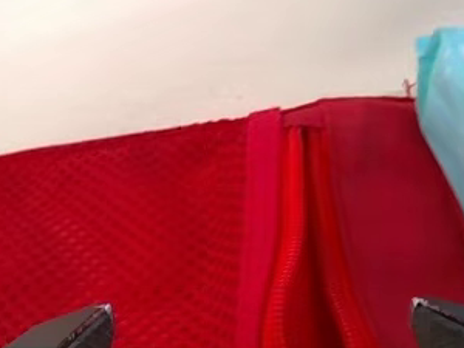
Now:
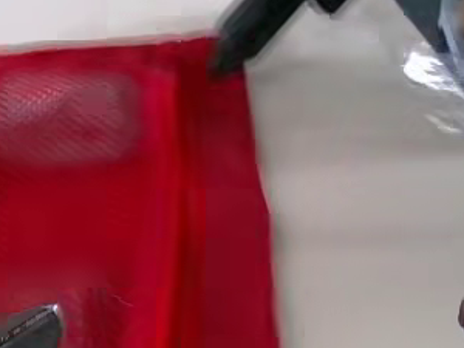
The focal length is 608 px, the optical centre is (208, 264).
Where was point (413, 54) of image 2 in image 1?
out of view
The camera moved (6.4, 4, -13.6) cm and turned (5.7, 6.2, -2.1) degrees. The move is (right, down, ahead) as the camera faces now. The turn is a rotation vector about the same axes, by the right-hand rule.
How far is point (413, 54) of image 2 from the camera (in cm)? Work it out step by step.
Same point in image 1: out of view, so can't triangulate
Depth ≈ 35.4 cm
